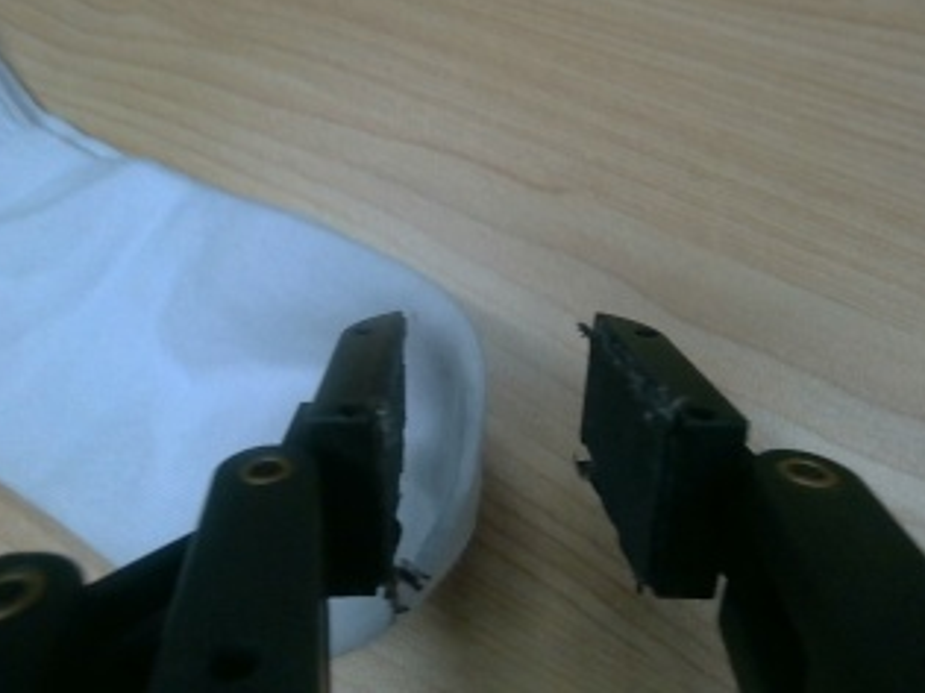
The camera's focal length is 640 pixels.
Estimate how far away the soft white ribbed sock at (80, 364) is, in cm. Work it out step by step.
Actual size ≈ 8.9 cm
Endpoints: (9, 486), (190, 180)
Size in the image = √((190 - 9)² + (486 - 180)²) = 356 px
Depth = focal length × actual size / size in the image = 640 × 8.9 / 356 = 16.0 cm
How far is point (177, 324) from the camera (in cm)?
15.8
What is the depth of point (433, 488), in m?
0.127
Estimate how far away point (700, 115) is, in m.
0.166
